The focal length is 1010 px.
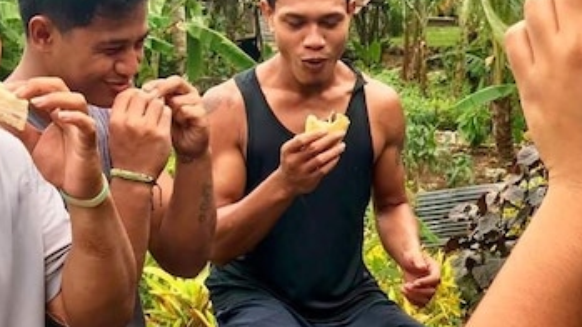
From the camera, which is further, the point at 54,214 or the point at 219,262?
the point at 219,262

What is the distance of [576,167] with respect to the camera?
92 centimetres

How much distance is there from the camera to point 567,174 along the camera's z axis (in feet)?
3.05

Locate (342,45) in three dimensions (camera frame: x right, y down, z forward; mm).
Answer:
(175, -389, 3375)

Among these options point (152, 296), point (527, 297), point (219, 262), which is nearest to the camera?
point (527, 297)

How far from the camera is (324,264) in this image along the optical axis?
3.10m

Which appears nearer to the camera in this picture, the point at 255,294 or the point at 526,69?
the point at 526,69

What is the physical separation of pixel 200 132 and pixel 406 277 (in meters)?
1.00

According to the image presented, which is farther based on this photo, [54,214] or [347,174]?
[347,174]

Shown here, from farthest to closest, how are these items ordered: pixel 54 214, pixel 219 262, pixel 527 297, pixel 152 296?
pixel 152 296, pixel 219 262, pixel 54 214, pixel 527 297

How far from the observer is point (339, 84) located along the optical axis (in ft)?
11.0

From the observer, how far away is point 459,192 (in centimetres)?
972

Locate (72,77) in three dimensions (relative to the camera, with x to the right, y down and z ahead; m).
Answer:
(-0.55, -0.22, 2.70)

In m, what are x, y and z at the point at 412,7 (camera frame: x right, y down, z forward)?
(2.05, -2.62, 16.96)

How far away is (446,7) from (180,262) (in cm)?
1723

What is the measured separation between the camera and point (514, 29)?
99 cm

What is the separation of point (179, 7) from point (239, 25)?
11135 millimetres

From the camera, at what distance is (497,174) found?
12347 millimetres

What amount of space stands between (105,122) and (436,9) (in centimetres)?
1669

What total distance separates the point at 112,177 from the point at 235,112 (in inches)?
36.6

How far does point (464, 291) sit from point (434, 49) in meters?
16.0

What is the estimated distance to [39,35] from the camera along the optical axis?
8.96ft

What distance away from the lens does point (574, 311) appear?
0.88 m
